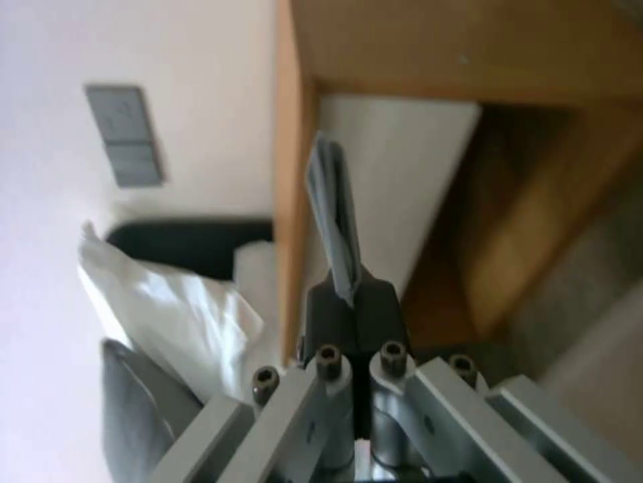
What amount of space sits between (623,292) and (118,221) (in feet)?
2.991

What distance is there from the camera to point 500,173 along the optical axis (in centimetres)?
53.3

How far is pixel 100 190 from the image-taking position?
0.673 meters

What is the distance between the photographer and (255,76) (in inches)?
22.99

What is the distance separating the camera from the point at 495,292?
55.8cm

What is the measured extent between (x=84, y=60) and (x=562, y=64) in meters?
0.659

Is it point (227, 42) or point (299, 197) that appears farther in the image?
point (227, 42)

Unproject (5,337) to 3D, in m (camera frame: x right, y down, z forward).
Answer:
(-0.900, 0.200, 0.914)

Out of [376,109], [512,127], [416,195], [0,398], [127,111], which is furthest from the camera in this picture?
[0,398]

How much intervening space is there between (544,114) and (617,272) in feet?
0.604

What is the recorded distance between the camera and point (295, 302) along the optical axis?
0.398 m

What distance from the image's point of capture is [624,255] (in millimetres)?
421

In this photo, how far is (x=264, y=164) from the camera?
70.1 centimetres

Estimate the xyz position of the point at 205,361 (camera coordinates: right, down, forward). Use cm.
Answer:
(-24.4, 18.3, 67.6)

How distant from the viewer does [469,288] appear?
0.619m

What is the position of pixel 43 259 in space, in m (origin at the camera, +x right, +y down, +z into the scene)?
(-0.663, 0.028, 0.762)

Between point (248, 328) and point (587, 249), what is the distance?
0.554m

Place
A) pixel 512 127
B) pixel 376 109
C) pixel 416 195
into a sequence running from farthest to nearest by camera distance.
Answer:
pixel 512 127, pixel 416 195, pixel 376 109

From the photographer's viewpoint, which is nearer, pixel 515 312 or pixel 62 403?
pixel 515 312

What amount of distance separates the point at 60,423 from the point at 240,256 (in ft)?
3.803

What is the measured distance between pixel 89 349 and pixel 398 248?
1072mm

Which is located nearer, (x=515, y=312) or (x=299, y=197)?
(x=299, y=197)

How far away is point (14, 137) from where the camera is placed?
57.9 centimetres
